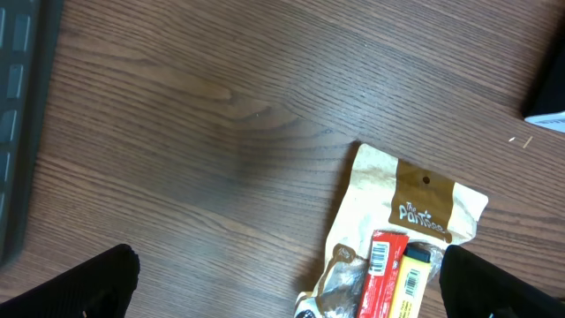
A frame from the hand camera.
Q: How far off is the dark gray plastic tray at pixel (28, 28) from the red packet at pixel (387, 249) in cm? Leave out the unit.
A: 36.5
